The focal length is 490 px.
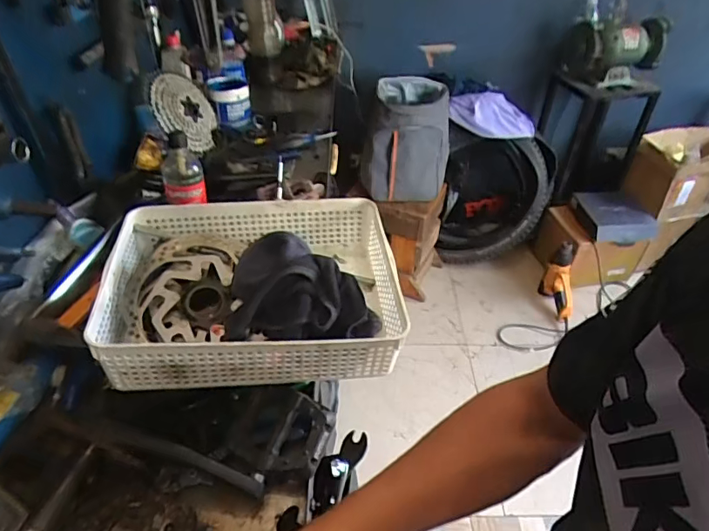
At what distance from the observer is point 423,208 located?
5.537ft

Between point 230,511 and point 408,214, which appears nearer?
point 230,511

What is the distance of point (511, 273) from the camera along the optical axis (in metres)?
2.006

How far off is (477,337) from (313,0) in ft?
4.078

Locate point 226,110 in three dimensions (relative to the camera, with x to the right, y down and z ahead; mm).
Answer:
(-295, -357, 1139)

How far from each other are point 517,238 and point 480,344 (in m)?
0.460

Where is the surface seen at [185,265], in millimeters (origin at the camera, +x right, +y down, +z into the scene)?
(-200, -1, 585)

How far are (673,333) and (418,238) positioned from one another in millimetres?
1483

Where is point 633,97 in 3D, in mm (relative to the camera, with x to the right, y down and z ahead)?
(1035, -625, 1826)

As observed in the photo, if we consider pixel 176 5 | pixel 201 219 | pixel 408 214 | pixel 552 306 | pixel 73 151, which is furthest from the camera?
pixel 552 306

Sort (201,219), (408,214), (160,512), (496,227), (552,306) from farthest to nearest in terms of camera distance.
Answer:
1. (496,227)
2. (552,306)
3. (408,214)
4. (201,219)
5. (160,512)

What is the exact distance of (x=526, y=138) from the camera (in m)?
1.787

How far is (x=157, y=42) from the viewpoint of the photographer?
1.104 meters

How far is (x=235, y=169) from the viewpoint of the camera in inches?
40.03

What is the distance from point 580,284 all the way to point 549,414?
169.4cm

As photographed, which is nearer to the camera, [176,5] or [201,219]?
[201,219]

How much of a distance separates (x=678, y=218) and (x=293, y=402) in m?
1.832

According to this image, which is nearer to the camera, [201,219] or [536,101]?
[201,219]

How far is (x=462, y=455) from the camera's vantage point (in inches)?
16.00

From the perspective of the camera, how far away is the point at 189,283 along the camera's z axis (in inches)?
22.85

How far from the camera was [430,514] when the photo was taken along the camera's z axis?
15.47 inches

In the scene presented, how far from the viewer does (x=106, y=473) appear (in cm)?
54.8

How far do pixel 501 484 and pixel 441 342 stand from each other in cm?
138.1
